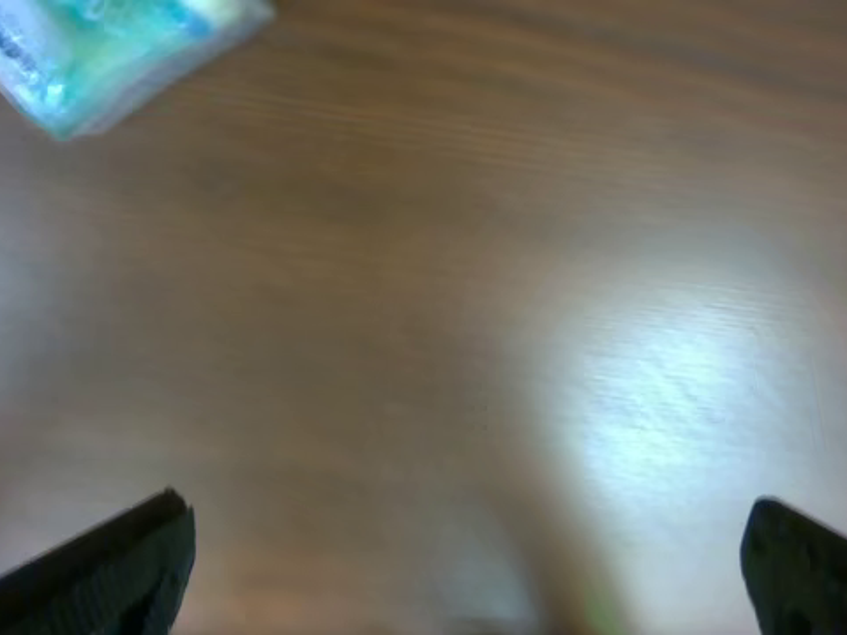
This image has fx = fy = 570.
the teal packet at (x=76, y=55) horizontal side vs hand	Left
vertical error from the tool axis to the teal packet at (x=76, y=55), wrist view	Up: 7.2 cm
